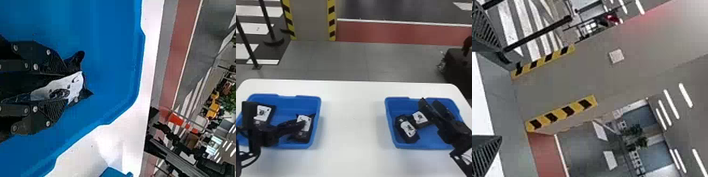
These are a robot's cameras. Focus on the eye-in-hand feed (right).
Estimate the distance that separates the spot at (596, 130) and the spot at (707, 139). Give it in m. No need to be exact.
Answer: 3.0 metres
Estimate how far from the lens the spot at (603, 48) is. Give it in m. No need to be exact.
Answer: 2.5 metres
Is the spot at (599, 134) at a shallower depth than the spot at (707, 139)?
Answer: nope
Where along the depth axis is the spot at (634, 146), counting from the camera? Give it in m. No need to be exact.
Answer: 11.1 metres
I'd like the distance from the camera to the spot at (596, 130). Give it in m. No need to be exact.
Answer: 7.2 metres
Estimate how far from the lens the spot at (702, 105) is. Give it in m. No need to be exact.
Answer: 5.5 metres
